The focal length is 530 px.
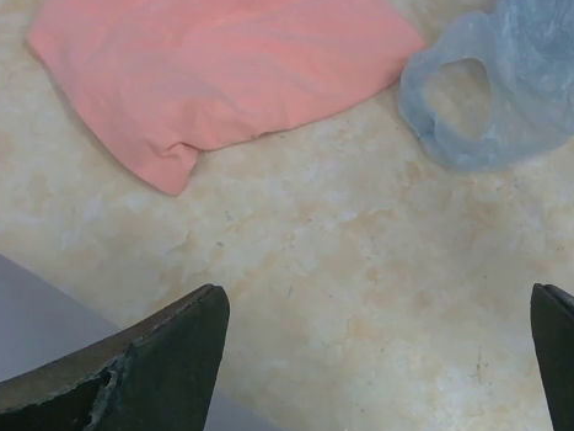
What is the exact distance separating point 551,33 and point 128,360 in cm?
46.9

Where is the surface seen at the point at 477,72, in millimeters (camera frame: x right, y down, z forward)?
(203, -154, 547)

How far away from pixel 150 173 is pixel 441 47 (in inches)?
10.55

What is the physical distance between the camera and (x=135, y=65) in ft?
1.547

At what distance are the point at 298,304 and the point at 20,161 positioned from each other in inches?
9.79

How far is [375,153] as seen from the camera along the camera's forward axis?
0.497 m

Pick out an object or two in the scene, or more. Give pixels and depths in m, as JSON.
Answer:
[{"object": "salmon-pink folded cloth", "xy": [216, 46], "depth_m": 0.508}]

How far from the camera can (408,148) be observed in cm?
50.2

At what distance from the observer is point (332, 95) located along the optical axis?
1.656 ft

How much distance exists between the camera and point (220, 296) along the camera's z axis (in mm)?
149

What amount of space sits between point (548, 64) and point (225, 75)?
291mm

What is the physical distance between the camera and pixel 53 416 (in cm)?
7.7

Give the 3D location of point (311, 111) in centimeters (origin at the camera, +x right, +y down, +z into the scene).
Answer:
(2.4, -9.6, 49.7)

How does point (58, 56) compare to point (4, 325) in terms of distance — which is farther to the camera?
point (58, 56)

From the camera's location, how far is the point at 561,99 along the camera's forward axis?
0.460 meters

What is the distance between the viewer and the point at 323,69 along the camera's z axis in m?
0.510

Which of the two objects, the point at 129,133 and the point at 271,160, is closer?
the point at 129,133

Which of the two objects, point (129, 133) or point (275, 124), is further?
point (275, 124)
